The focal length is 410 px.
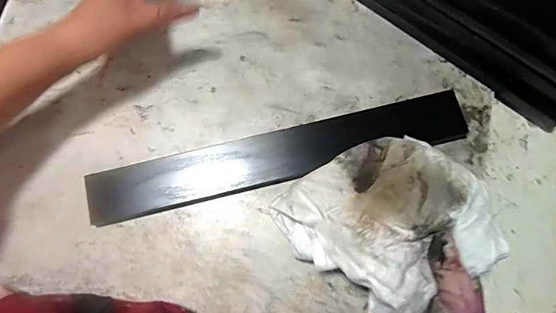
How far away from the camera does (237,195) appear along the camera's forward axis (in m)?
0.43

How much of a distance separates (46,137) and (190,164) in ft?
0.53

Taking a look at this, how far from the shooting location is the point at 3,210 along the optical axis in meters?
0.42

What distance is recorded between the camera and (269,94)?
452 millimetres

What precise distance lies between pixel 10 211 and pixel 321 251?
319mm

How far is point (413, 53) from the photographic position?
0.47 meters

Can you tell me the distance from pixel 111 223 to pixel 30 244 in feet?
0.28

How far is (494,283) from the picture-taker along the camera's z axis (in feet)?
1.44

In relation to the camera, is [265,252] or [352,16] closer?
[265,252]

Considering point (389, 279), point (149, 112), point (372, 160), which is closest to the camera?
point (389, 279)

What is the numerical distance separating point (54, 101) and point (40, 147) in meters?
0.05

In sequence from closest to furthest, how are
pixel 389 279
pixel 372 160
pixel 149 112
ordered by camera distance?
1. pixel 389 279
2. pixel 372 160
3. pixel 149 112

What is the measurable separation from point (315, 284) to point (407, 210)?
4.90 inches

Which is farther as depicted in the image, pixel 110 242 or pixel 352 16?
pixel 352 16

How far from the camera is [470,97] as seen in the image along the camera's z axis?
1.509 feet

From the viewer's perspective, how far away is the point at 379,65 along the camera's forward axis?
0.46 metres

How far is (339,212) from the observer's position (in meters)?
0.38

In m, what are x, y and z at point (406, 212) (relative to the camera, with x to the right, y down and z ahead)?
(0.107, 0.046, 0.352)

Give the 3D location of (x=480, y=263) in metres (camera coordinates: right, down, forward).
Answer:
(0.160, 0.084, 0.340)

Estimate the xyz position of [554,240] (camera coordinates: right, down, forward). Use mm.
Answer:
(288, 87, 448)

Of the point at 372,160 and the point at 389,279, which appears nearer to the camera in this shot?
the point at 389,279

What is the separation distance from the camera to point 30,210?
0.42 meters

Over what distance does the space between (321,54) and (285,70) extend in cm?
4.5
